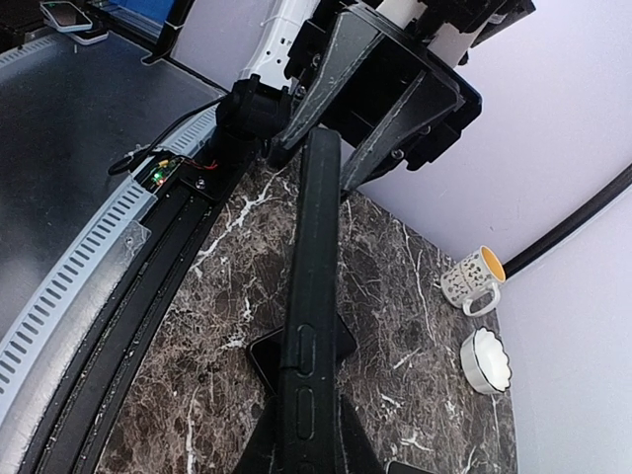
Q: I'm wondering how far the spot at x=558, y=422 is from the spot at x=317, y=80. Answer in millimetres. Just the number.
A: 764
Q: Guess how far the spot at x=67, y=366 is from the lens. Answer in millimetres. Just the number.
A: 236
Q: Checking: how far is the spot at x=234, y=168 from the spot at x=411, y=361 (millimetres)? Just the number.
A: 409
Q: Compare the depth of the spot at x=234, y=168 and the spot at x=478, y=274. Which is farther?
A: spot at x=478, y=274
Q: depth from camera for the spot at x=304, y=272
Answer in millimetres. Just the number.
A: 80
